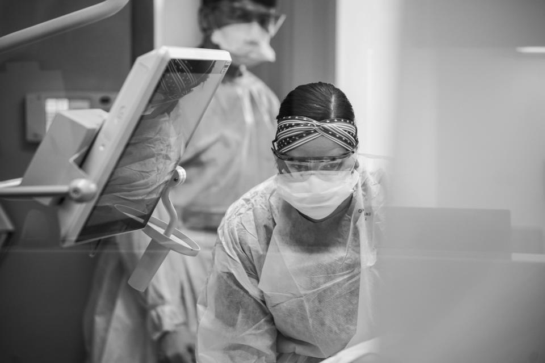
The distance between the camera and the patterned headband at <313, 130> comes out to 1.7 meters.
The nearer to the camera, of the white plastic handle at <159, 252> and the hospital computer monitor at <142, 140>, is the hospital computer monitor.
